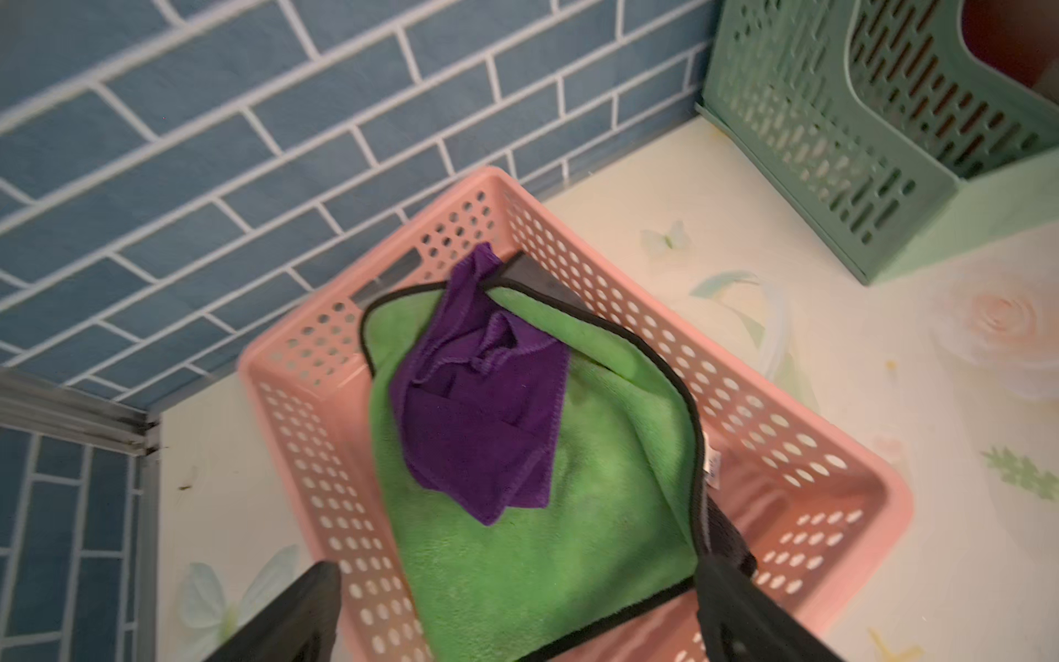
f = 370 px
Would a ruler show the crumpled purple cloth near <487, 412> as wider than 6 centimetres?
yes
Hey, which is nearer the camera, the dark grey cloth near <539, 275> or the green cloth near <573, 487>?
That's the green cloth.
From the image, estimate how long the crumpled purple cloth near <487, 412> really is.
Around 20.0 centimetres long.
